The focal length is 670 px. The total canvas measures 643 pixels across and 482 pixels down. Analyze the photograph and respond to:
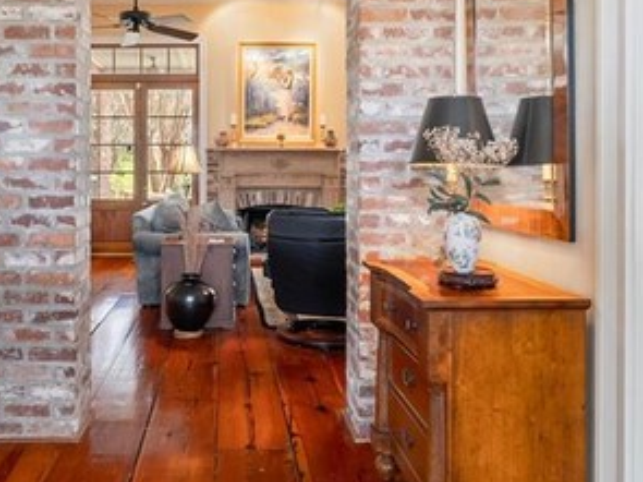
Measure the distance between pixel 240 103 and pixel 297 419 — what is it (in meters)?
6.31

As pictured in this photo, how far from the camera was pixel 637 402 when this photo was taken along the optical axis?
1920mm

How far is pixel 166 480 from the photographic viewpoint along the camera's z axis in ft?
9.07

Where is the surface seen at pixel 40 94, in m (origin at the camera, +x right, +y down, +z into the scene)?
(-1.29, -0.67, 2.97)

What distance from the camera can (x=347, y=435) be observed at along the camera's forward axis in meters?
3.26

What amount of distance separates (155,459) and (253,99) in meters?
6.72

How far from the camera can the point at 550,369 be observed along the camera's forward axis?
208 centimetres

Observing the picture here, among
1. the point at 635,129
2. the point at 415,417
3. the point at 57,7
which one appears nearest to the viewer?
the point at 635,129

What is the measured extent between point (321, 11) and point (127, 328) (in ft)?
18.4

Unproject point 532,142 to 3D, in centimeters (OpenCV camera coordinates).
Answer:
(73, -35, 236)

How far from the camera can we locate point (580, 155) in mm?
2135

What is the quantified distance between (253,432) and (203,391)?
0.65 meters

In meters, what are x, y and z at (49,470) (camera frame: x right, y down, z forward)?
(-1.14, 0.95, 2.84)

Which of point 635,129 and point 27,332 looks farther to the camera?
point 27,332

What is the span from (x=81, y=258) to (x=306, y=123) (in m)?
6.27

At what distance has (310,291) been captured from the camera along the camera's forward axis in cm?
495

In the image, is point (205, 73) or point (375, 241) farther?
point (205, 73)

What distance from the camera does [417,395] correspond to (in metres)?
2.28

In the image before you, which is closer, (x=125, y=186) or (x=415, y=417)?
(x=415, y=417)

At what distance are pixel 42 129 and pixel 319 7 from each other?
669 cm

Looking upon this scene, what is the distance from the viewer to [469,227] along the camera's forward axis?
89.9 inches

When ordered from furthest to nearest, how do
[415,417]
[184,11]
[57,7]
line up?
1. [184,11]
2. [57,7]
3. [415,417]

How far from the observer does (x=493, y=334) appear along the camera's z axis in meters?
2.07
